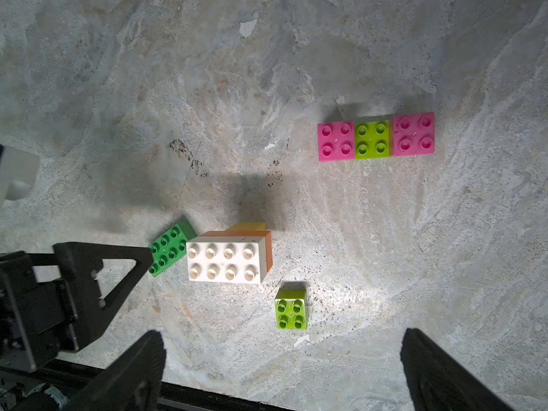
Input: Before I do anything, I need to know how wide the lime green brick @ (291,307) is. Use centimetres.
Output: 3.2
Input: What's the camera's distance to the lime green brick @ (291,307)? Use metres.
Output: 0.261
